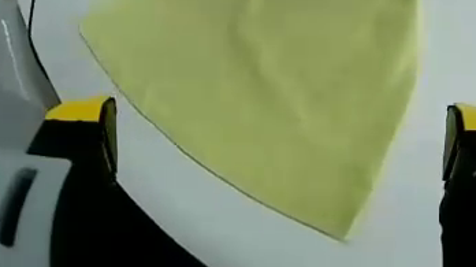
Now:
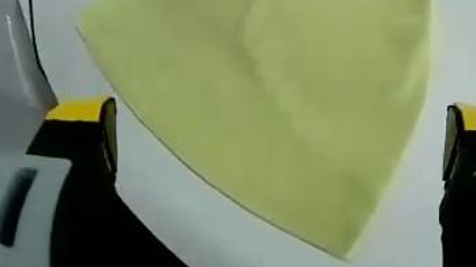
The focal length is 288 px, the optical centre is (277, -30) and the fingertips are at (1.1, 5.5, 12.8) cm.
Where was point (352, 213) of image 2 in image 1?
[349, 198]
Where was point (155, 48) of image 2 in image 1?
[156, 45]
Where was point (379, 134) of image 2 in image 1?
[372, 121]
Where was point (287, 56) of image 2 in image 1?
[283, 49]
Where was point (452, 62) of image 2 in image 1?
[439, 53]
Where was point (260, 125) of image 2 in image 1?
[259, 116]
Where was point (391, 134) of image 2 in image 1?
[383, 120]
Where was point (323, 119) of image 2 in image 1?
[318, 109]
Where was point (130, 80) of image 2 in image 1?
[133, 77]
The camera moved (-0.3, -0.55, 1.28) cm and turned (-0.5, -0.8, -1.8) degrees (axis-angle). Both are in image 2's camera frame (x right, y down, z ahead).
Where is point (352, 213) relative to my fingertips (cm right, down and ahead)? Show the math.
Same point in image 1: (349, 198)
Lens distortion: too large to triangulate
Depth ≈ 13.0 cm
Right of the camera ≈ 4.8 cm
Down from the camera ≈ 15.4 cm
From the fingertips = (right, down, depth) - fingertips = (4.8, 15.4, 13.0) - (1.1, 5.5, 12.8) = (3.7, 9.9, 0.2) cm
Between the fingers? no
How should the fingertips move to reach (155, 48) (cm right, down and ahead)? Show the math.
Same point in image 1: (156, 45)
Lens distortion: noticeable, but triangulation still works here
With the camera's turn undone = (156, 45) rotated by (0.5, 0.8, 1.8) degrees = (159, 38)
Disparity in y = 38 - 48 = -10 px
Pixels from centre = 38 - (-30) = 68 px
Depth = (focal length × move down - pixels from centre × move ahead) / disparity = (288 × (-0.55) - 68 × 1.28) / (-10) = (-158.4 - 87.04) / (-10) = -245.44 / (-10) = 24.5 cm
Right of the camera ≈ -11.4 cm
Down from the camera ≈ 7.3 cm
From the fingertips = (right, down, depth) - fingertips = (-11.4, 7.3, 24.5) - (1.1, 5.5, 12.8) = (-12.5, 1.8, 11.7) cm
Between the fingers? no
